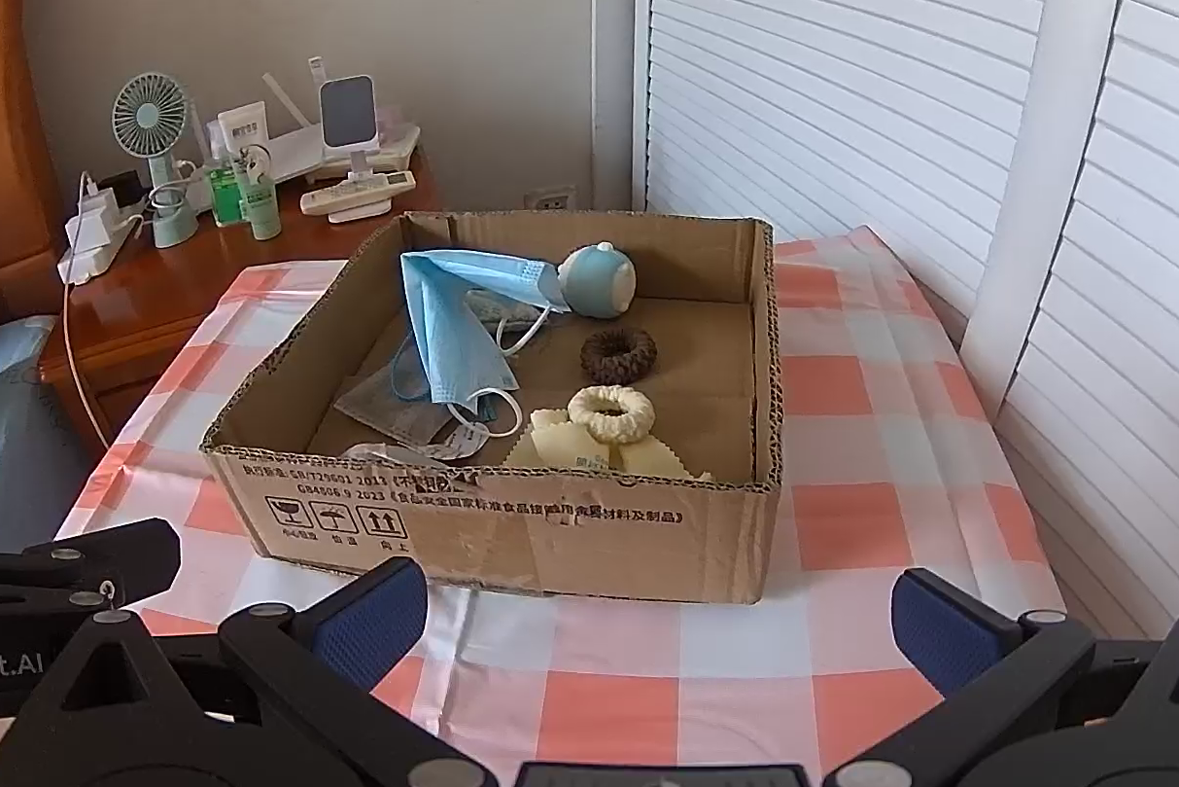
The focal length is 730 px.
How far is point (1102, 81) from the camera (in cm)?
30.9
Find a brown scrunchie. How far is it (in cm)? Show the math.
Pixel: (618, 354)
Opposite edges: (580, 356), (656, 356)
Size in the image = 656 − 580 = 76 px
Physical size ≈ 4.3 cm
Depth = focal length × physical size ÷ size in the image = 730 × 4.3 ÷ 76 = 41.3 cm
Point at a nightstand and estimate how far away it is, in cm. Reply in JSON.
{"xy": [132, 319], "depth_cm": 59.6}
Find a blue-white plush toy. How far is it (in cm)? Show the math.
Pixel: (597, 275)
Opposite edges: (589, 245), (608, 318)
Size in the image = √((608 − 589)² + (318 − 245)²) = 75 px
Physical size ≈ 4.8 cm
Depth = focal length × physical size ÷ size in the image = 730 × 4.8 ÷ 75 = 46.7 cm
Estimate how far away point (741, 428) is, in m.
0.378
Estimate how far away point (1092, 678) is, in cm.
7.5
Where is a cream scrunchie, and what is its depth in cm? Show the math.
Pixel: (613, 429)
Opposite edges: (568, 415), (654, 415)
Size in the image = 654 − 568 = 86 px
Physical size ≈ 4.3 cm
Depth = focal length × physical size ÷ size in the image = 730 × 4.3 ÷ 86 = 36.5 cm
